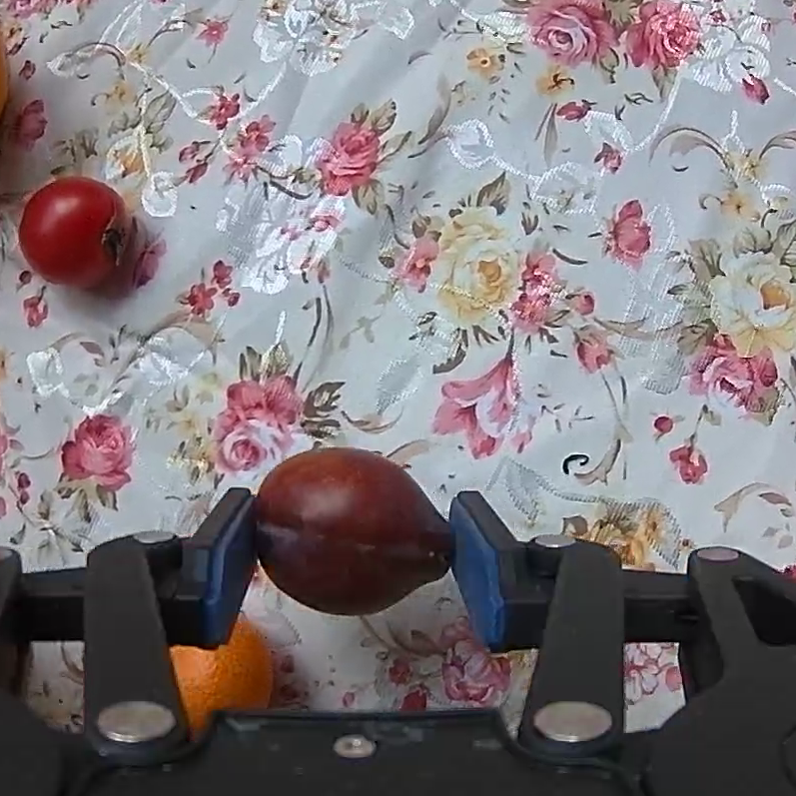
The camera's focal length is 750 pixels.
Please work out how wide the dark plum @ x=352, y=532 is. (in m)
0.03 m

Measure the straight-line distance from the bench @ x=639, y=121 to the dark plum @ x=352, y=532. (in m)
0.15 m

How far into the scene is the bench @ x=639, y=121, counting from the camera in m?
0.21 m

